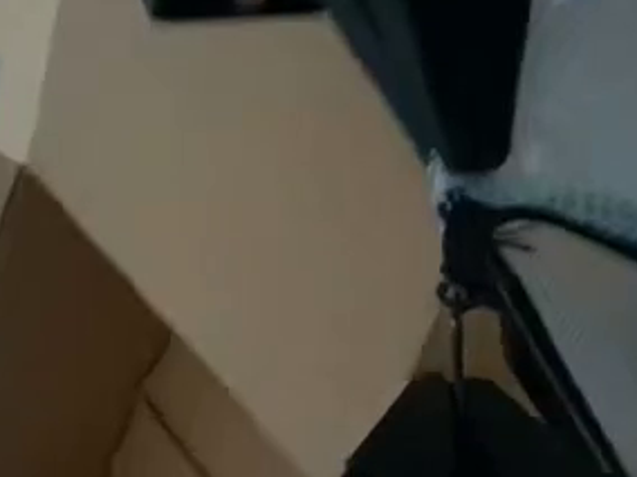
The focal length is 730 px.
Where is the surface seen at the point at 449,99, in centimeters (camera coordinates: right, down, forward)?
(2.3, -2.4, 12.7)

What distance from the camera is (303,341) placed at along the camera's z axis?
262 millimetres

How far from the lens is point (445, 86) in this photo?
12.6cm

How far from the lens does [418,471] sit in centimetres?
7.3

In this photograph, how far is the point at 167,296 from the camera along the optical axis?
0.319 meters

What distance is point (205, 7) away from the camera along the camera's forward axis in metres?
0.221

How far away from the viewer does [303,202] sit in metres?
0.267

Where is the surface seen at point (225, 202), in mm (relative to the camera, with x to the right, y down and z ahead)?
(-37, -14, 300)

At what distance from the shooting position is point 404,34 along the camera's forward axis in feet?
0.412

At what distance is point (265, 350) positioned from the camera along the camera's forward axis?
0.902 ft

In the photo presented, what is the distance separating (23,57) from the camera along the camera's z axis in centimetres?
97.7

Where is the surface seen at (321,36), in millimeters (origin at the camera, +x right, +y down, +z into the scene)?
(2, -72, 269)
